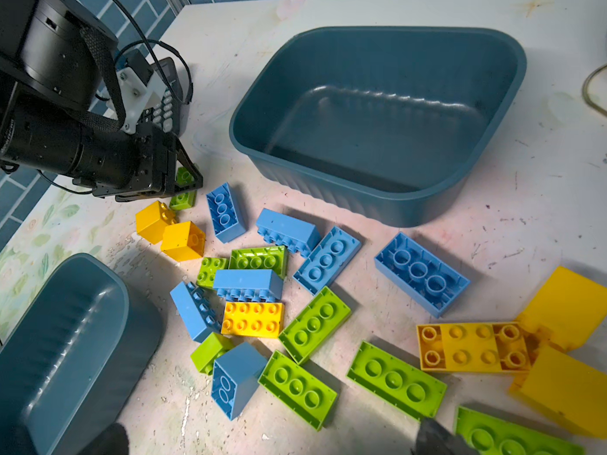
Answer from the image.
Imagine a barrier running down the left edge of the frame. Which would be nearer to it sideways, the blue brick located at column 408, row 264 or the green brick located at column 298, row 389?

the green brick

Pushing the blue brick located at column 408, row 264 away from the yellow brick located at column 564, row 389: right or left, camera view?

left

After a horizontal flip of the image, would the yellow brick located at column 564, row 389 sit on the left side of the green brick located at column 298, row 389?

yes

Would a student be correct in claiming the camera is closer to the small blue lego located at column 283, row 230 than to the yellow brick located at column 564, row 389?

no

